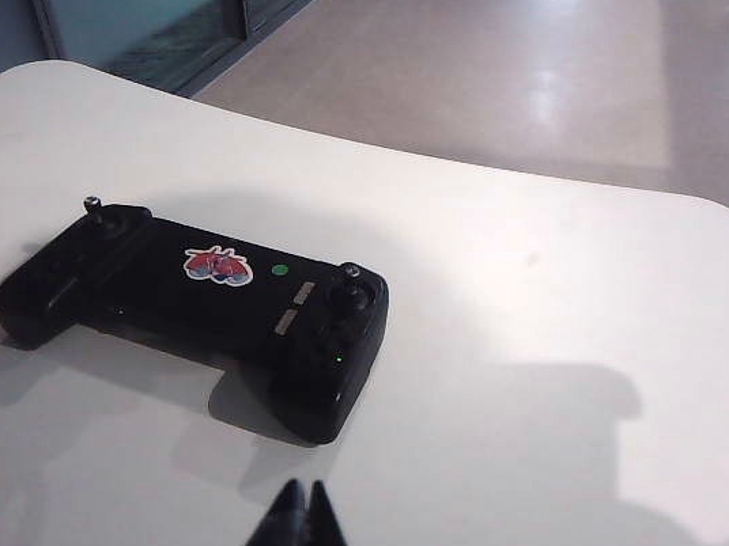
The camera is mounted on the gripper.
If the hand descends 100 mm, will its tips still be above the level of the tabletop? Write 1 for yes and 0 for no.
1

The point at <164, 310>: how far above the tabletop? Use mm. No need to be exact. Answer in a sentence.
Measured up from the tabletop, the point at <164, 310> is at 29 mm.

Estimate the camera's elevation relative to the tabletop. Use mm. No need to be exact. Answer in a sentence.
The camera is 294 mm above the tabletop.

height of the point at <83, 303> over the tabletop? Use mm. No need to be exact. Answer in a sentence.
Measured up from the tabletop, the point at <83, 303> is at 26 mm.

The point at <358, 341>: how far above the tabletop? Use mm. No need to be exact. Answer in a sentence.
Measured up from the tabletop, the point at <358, 341> is at 37 mm.

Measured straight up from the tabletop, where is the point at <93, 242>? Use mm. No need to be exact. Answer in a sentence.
The point at <93, 242> is 39 mm above the tabletop.

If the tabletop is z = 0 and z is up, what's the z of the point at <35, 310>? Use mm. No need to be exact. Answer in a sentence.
Measured up from the tabletop, the point at <35, 310> is at 36 mm.

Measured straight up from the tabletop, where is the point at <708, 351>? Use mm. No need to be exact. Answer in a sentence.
Relative to the tabletop, the height of the point at <708, 351> is 0 mm.

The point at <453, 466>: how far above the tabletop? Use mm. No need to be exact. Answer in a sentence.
The point at <453, 466> is 0 mm above the tabletop.

